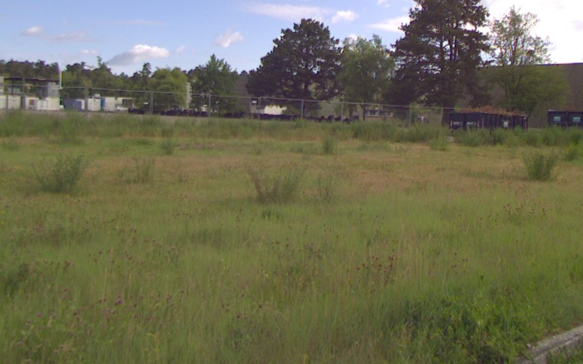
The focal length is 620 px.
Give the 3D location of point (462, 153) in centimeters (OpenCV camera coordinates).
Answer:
(603, -99, 2201)

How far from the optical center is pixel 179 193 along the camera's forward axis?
9.87 metres

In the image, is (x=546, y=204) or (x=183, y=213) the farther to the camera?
(x=546, y=204)

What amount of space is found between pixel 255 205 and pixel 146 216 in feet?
5.66

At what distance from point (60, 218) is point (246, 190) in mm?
4049

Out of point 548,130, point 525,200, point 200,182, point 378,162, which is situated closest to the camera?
point 525,200

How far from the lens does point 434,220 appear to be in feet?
25.6

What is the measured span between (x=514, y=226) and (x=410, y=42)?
7006cm

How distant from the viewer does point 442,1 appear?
246 feet

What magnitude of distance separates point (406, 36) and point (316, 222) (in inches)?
2755

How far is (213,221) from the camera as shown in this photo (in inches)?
294

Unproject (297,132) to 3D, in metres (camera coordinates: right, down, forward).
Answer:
(0.28, -2.15, 27.94)

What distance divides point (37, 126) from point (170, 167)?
1067cm

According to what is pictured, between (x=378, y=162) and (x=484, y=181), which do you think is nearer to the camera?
(x=484, y=181)

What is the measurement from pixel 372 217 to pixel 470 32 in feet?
244

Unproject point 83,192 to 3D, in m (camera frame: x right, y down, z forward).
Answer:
(-3.24, 0.14, 9.69)

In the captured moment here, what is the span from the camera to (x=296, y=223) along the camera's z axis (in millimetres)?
8012

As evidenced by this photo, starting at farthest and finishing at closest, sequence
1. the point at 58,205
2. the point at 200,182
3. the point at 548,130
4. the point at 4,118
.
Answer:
the point at 548,130 > the point at 4,118 > the point at 200,182 > the point at 58,205

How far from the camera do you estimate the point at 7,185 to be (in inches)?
385

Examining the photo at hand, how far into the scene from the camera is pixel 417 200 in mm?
9963

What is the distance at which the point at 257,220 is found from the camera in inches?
297

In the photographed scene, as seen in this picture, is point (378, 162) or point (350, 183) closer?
point (350, 183)

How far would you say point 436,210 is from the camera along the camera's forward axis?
914cm
